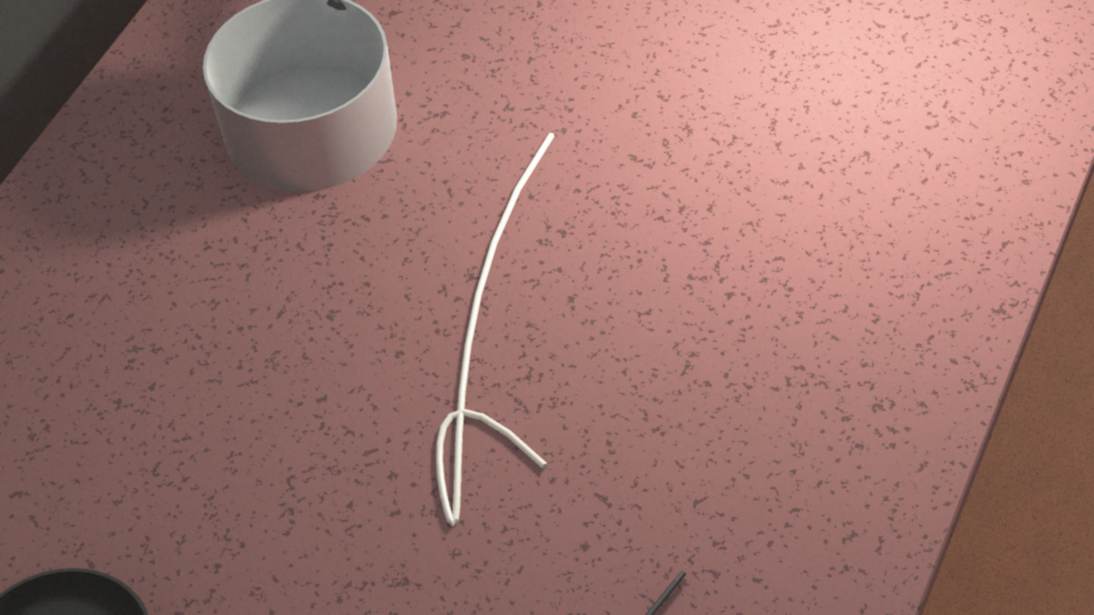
Is the pot at pixel (302, 81) out past 130 centimetres from the camera? True or false?
true
Estimate how far point (254, 98) lies from the pot at pixel (302, 81) in the physical scene. Answer in centimetres. Roughly is fine. Don't use digits.
five centimetres
please estimate depth for point (250, 59)
Answer in centimetres. Roughly is fine. Don't use digits.
two hundred four centimetres
